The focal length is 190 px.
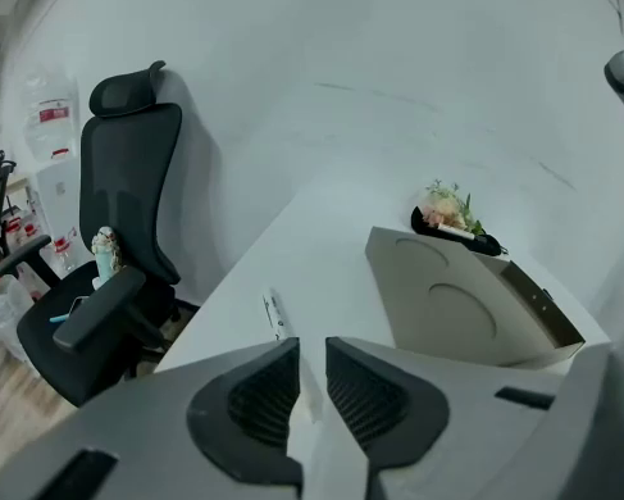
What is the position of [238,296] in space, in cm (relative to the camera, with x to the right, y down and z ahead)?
(-8.3, 5.3, 20.9)

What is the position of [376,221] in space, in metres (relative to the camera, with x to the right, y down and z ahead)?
(0.164, -0.074, 0.477)

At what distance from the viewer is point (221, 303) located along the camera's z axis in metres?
0.20

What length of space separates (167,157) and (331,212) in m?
0.48

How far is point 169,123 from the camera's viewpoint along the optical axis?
40.7 centimetres

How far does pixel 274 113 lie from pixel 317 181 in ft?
0.74

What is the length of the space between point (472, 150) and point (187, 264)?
1136 millimetres

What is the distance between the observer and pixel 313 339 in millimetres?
181

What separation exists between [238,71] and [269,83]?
0.11m

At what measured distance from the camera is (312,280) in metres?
0.25

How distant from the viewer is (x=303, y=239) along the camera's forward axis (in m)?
0.34

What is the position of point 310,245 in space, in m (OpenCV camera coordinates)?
(-0.002, -0.008, 0.326)

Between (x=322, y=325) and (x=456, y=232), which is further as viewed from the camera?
(x=456, y=232)

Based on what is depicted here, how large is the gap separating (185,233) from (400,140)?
828 millimetres

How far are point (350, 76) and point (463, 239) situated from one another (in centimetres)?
49.1

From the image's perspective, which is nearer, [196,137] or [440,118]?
[440,118]

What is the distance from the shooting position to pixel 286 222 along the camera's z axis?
38.7cm

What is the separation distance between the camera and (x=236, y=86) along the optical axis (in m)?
0.43

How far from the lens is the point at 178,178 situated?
1.937ft

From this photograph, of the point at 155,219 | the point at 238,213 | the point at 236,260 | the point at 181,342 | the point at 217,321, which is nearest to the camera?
the point at 181,342

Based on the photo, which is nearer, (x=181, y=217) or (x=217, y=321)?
(x=217, y=321)

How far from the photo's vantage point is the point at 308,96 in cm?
42.4

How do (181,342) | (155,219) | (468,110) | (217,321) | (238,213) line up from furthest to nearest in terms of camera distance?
(238,213) → (155,219) → (468,110) → (217,321) → (181,342)
